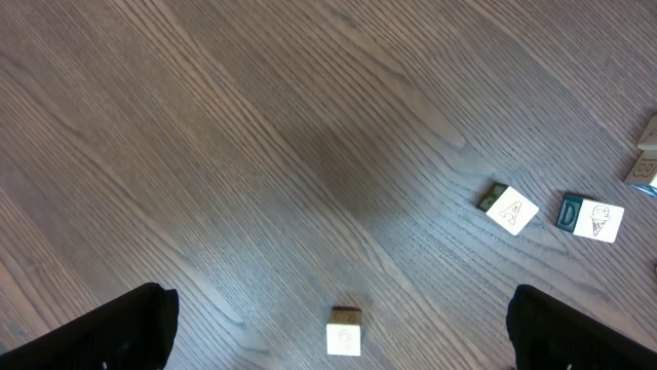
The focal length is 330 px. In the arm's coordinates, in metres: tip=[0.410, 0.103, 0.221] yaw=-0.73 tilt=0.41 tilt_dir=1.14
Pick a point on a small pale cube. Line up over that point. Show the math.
Small pale cube: pixel (343, 327)
Spot straight below the gripper: (358, 206)
Error right in the picture ≈ -0.011 m
Error up in the picture ≈ -0.108 m
Picture right, in the arm's axes = (cos(yaw), sin(yaw)) = (cos(-0.73), sin(-0.73)) = (0.745, -0.667)
Picture up, in the arm's axes = (-sin(yaw), cos(yaw)) = (0.667, 0.745)
Move = error right × picture right + error up × picture up = -0.011 × (0.745, -0.667) + (-0.108) × (0.667, 0.745) = (-0.080, -0.073) m
Target = tip + move = (0.410, 0.103) + (-0.080, -0.073) = (0.330, 0.030) m
Distance to move = √((-0.080)² + (-0.073)²) = 0.108 m
Already lined up (within 0.02 m)? 0.108 ≥ 0.02, so no
